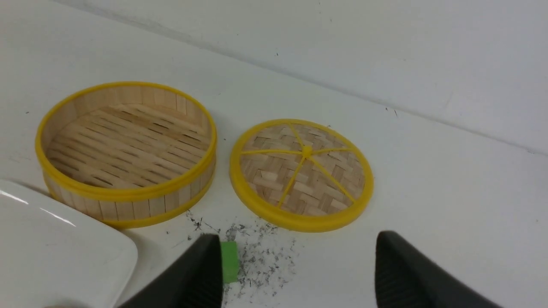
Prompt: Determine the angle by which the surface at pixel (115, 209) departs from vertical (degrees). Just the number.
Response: 2

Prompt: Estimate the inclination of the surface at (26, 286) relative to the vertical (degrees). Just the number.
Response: 89

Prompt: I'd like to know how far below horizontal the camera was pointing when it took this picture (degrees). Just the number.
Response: 43

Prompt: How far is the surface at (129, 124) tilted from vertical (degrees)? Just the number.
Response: 87

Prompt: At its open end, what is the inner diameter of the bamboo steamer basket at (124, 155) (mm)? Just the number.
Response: 212

